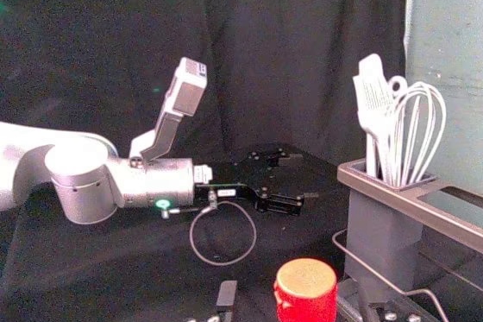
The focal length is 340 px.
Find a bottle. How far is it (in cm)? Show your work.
Position in the image: (305, 286)
Edge pixels: (277, 310), (335, 308)
Size in pixels = sqrt((335 - 277)^2 + (310 - 308)^2) = 58 px
True size: about 2.8 cm
Distance = focal length * true size / size in pixels = 340 * 2.8 / 58 = 16.4 cm
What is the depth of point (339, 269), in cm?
44.1
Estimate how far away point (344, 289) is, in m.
0.377
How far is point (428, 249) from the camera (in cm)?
48.2
